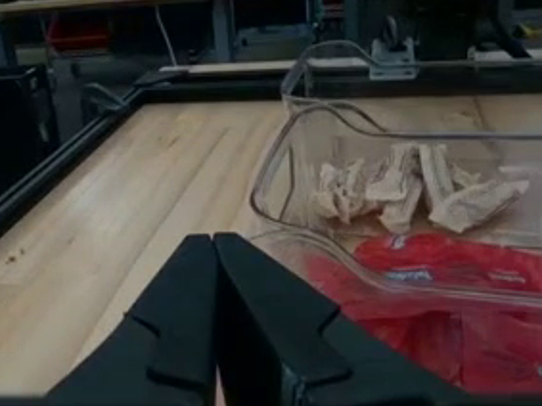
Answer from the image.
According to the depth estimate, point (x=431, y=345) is thirty-two centimetres from the camera.
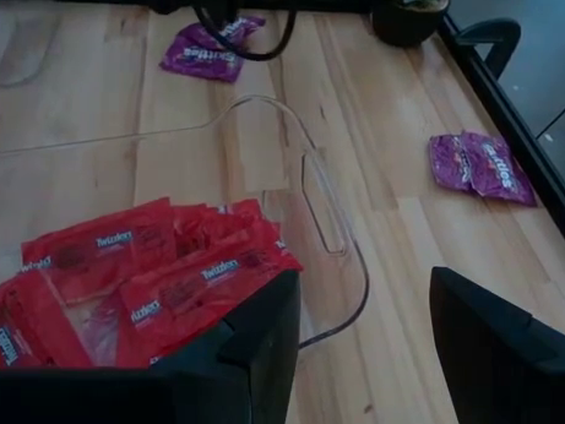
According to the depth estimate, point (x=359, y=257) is thirty-three centimetres from the camera.
